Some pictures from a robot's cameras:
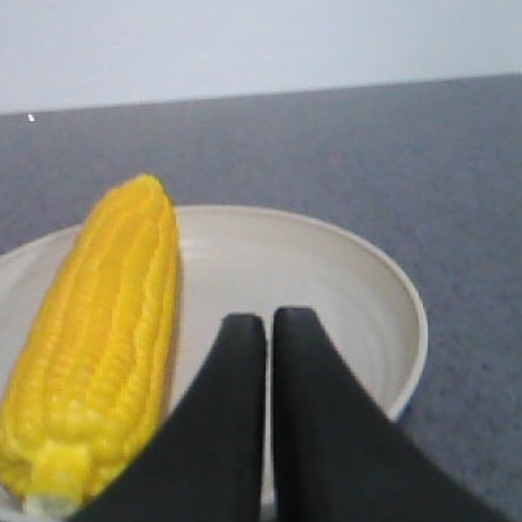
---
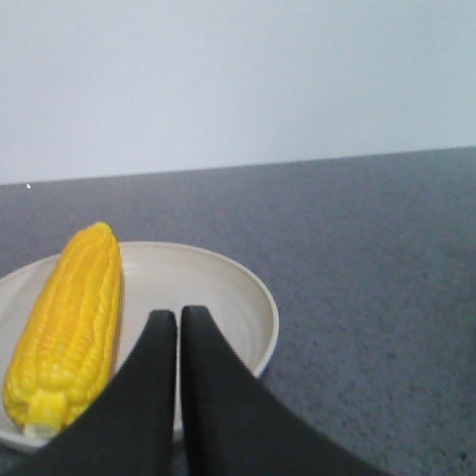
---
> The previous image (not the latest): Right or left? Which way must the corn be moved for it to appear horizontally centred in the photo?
right
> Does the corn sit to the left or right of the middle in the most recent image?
left
